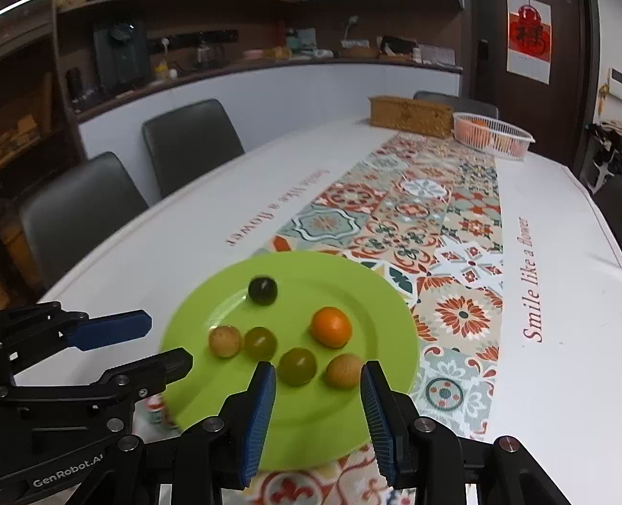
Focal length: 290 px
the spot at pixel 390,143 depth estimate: 71 cm
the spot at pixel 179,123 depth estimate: 93 cm
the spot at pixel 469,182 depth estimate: 51 cm
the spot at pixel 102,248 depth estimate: 41 cm
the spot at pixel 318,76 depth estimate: 167 cm
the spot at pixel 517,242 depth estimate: 34 cm
